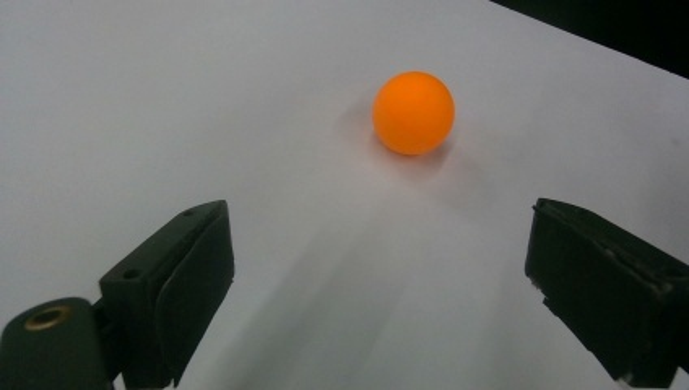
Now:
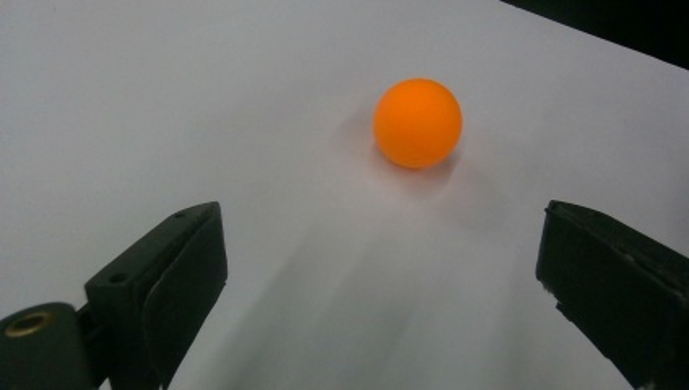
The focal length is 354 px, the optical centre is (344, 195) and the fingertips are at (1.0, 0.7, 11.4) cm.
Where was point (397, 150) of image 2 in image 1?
[394, 138]
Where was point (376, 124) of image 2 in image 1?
[374, 114]
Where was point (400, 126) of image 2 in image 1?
[397, 115]
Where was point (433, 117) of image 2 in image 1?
[427, 107]
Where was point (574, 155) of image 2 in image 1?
[560, 147]
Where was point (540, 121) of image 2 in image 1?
[529, 115]
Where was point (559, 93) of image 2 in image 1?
[548, 90]
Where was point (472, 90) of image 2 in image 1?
[465, 84]
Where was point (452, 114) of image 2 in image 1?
[446, 105]
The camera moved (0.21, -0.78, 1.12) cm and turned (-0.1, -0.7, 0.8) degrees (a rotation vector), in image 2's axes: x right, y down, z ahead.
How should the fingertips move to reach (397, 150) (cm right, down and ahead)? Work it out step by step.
Match in image 1: (394, 138)
Lens distortion: small
Without the rotation = (394, 138) rotated by (0.1, 0.7, -0.8) degrees = (398, 137)
Shift in y = 137 - 150 = -13 px
Pixels from centre = 137 - 195 = -58 px
Depth = (focal length × move down - pixels from centre × move ahead) / shift = (354 × (-0.78) - (-58) × 1.12) / (-13) = (-276.12 - (-64.96)) / (-13) = -211.16 / (-13) = 16.2 cm
Right of the camera = (x - centre x) × depth / focal length = (397 - 344) × 16.2 / 354 = 2.4 cm
Down from the camera = (y - centre y) × depth / focal length = (150 - 195) × 16.2 / 354 = -2.1 cm
From the fingertips = (right, down, depth) - fingertips = (2.4, -2.1, 16.2) - (1.0, 0.7, 11.4) = (1.4, -2.8, 4.8) cm
If I closed now, would that point be between the fingertips? no
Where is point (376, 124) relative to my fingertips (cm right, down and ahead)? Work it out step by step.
Match in image 1: (374, 114)
Lens distortion: small
Without the rotation = (374, 114) rotated by (0.1, 0.7, -0.8) degrees = (377, 113)
Shift in y = 113 - 124 = -11 px
Pixels from centre = 113 - 195 = -82 px
Depth = (focal length × move down - pixels from centre × move ahead) / shift = (354 × (-0.78) - (-82) × 1.12) / (-11) = (-276.12 - (-91.84)) / (-11) = -184.28 / (-11) = 16.8 cm
Right of the camera = (x - centre x) × depth / focal length = (376 - 344) × 16.8 / 354 = 1.5 cm
Down from the camera = (y - centre y) × depth / focal length = (124 - 195) × 16.8 / 354 = -3.4 cm
From the fingertips = (right, down, depth) - fingertips = (1.5, -3.4, 16.8) - (1.0, 0.7, 11.4) = (0.5, -4.1, 5.4) cm
If I closed now, would that point be between the fingertips? no
